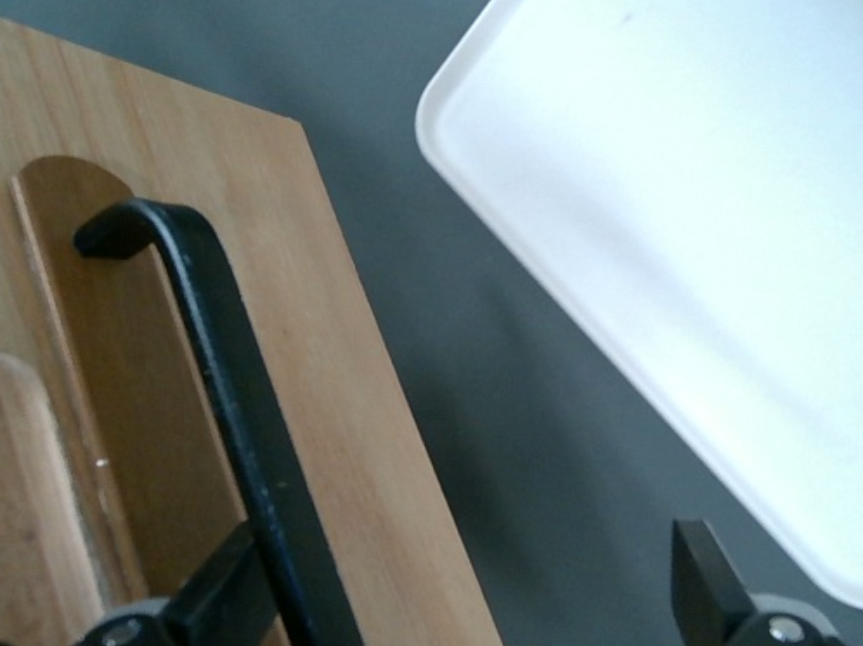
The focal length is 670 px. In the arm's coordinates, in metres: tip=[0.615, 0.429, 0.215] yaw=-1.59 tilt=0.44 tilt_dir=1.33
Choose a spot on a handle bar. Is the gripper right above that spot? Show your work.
Handle bar: at (227, 388)
Going straight down, the gripper lands at: (672, 383)
Offset right in the picture ≈ -0.034 m
Offset up in the picture ≈ 0.037 m
Picture right, in the arm's axes = (cos(yaw), sin(yaw)) = (cos(-1.59), sin(-1.59)) = (-0.019, -1.000)
Picture up, in the arm's axes = (-sin(yaw), cos(yaw)) = (1.000, -0.019)
Move = offset right * picture right + offset up * picture up = -0.034 * (-0.019, -1.000) + 0.037 * (1.000, -0.019) = (0.038, 0.033) m
Goal = tip + move = (0.615, 0.429) + (0.038, 0.033) = (0.653, 0.462) m
Distance to move = sqrt(0.038^2 + 0.033^2) = 0.050 m
Lined up (within 0.02 m)? 0.050 >= 0.02, so no
